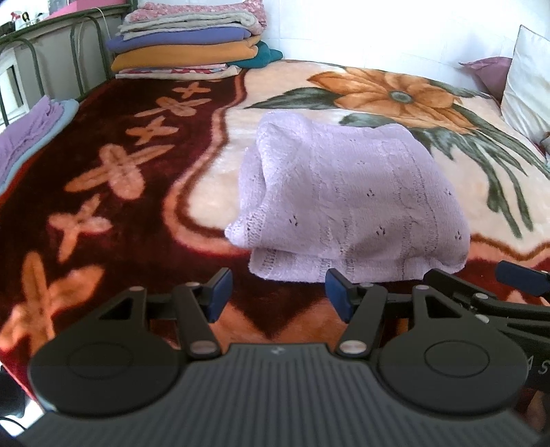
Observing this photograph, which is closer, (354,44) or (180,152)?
(180,152)

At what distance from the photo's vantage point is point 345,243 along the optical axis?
0.605 ft

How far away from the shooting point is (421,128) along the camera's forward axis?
42.4cm

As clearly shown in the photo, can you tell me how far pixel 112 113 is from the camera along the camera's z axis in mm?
434

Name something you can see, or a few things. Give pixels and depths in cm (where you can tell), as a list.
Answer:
- lilac knitted garment [351,203]: 20.9 cm
- metal bed rail [37,68]
- flowered bed blanket [138,241]: 22.3 cm

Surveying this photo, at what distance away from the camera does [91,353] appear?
0.153ft

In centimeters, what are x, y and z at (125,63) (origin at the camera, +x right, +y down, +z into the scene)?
(-46.3, -44.4, 57.0)

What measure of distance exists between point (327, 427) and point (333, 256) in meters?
0.154

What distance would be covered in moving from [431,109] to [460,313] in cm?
68.5

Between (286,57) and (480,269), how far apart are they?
88.7cm

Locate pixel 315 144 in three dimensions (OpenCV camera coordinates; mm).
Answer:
(40, -74, 273)

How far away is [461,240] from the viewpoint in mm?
177

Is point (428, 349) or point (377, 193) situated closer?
point (428, 349)

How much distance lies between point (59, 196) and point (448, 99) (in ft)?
3.117

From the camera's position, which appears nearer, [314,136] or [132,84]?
[314,136]

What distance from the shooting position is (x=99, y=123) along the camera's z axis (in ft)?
1.305

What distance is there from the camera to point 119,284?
0.188 m

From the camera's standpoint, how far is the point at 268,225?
0.553ft
